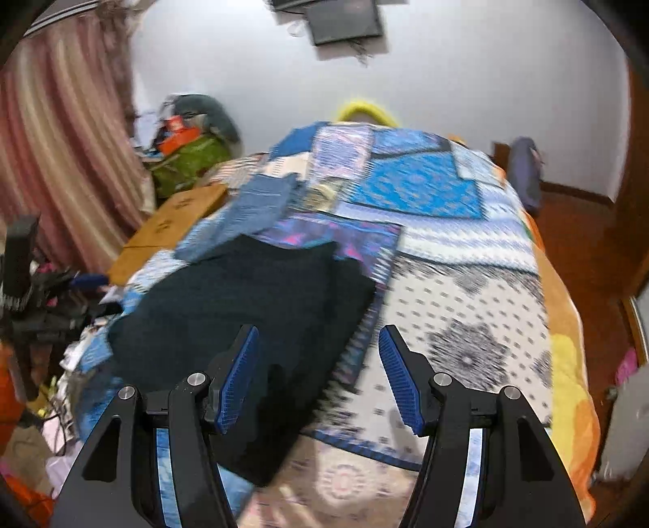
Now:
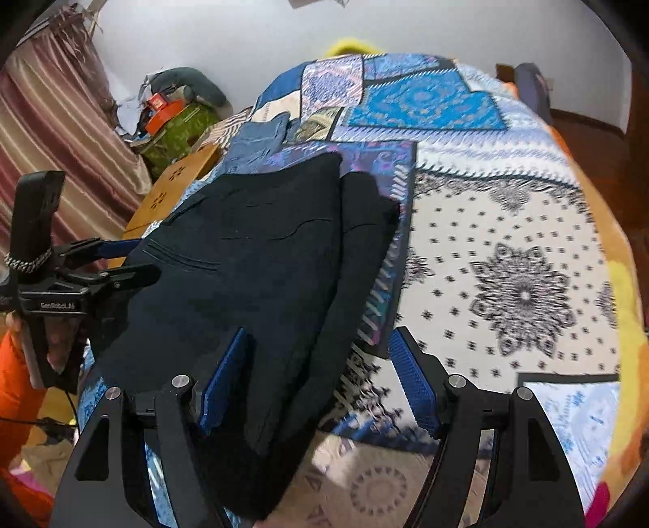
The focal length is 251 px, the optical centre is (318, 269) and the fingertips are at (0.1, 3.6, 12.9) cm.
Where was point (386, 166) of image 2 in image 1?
[374, 247]
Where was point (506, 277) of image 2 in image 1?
[454, 345]
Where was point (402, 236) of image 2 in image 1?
[375, 308]
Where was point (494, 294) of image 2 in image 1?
[442, 357]
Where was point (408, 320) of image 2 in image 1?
[372, 369]
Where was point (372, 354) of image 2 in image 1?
[344, 389]
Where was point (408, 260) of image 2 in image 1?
[376, 327]
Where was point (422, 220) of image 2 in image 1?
[393, 296]
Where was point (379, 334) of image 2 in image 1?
[349, 376]
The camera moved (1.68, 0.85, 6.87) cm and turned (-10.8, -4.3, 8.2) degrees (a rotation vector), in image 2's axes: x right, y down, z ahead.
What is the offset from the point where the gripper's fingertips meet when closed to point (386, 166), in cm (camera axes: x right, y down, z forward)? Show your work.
Match in image 1: (374, 247)
Lens distortion: too large to triangulate
Depth ≈ 26.3 cm
Right of the camera ≈ 7.8 cm
Down from the camera ≈ -11.7 cm
From the fingertips = (right, down, depth) - fingertips = (7.8, -11.7, 26.3) - (0.1, 3.6, 12.9) = (7.7, -15.3, 13.4) cm
Would the fingertips close on that exact spot? no
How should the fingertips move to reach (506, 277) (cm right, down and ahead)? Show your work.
Match in image 1: (454, 345)
Lens distortion: too large to triangulate
Depth ≈ 16.4 cm
Right of the camera ≈ 15.4 cm
Down from the camera ≈ 0.6 cm
From the fingertips = (right, down, depth) - fingertips = (15.4, 0.6, 16.4) - (0.1, 3.6, 12.9) = (15.3, -3.0, 3.5) cm
Would the fingertips close on that exact spot? no
